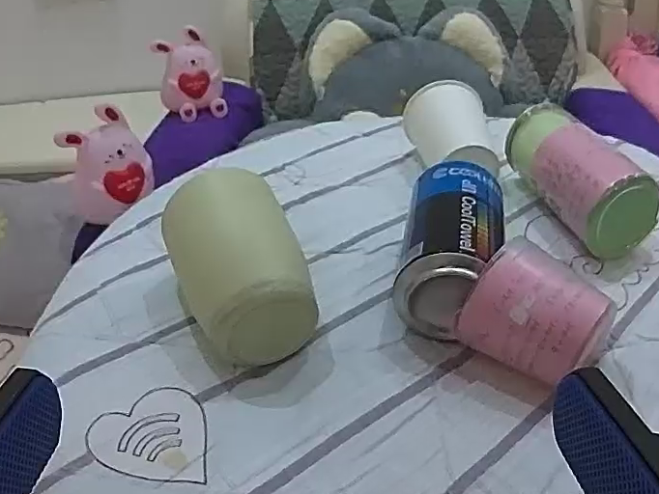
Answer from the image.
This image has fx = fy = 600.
### In this image, is the pale green cylinder at (243, 274) narrower than 0.05 metres?
No.

### For the white paper cup at (442, 118) and the pink cup at (528, 314), which is farther from the camera?
white paper cup

### Give me the depth of the pale green cylinder at (243, 274). In m, please. Leave out the unit.
0.303

